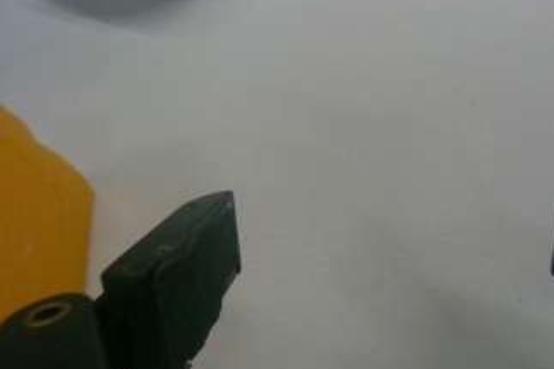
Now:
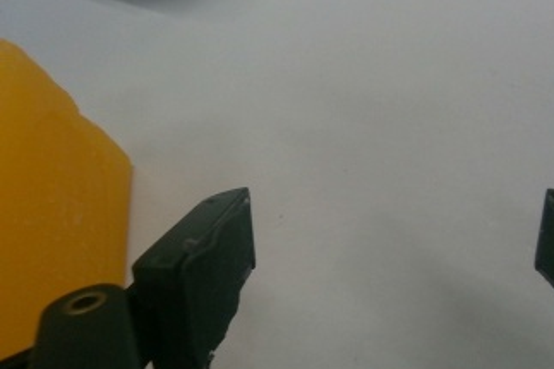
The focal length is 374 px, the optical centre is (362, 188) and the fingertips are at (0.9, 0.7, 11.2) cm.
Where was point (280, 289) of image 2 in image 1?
[259, 302]
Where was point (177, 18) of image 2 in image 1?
[151, 36]
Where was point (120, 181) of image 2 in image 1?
[80, 207]
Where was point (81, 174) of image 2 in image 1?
[34, 202]
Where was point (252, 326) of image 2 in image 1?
[230, 341]
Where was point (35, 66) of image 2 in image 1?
out of view
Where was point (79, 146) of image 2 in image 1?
[33, 174]
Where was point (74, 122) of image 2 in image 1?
[28, 149]
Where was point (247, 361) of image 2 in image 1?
out of view
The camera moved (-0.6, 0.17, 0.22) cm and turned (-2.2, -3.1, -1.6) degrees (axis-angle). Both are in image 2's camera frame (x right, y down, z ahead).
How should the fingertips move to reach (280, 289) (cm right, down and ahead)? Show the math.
Match in image 1: (259, 302)
Lens distortion: small
Without the rotation = (259, 302) rotated by (2.2, 3.1, 1.6) degrees = (279, 283)
Shift in y = 283 − 289 = -6 px, too small to triangulate
Estimated depth ≈ 13.8 cm
Right of the camera = (x − centre x) × depth ÷ focal length = (280 − 362) × 13.8 ÷ 374 = -3.0 cm
Down from the camera = (y − centre y) × depth ÷ focal length = (289 − 188) × 13.8 ÷ 374 = 3.7 cm
Offset = (right, down, depth) − fingertips = (-3.0, 3.7, 13.8) − (0.9, 0.7, 11.2) = (-3.9, 3.0, 2.6) cm
Between the fingers? no
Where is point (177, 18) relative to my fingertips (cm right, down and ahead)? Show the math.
Match in image 1: (151, 36)
Lens distortion: small
Without the rotation = (151, 36) rotated by (2.2, 3.1, 1.6) degrees = (178, 18)
Shift in x = 178 − 177 = 1 px, too small to triangulate
Estimated depth ≈ 21.7 cm
Right of the camera ≈ -10.9 cm
Down from the camera ≈ -10.0 cm
Offset = (right, down, depth) − fingertips = (-10.9, -10.0, 21.7) − (0.9, 0.7, 11.2) = (-11.8, -10.7, 10.5) cm
Between the fingers? no
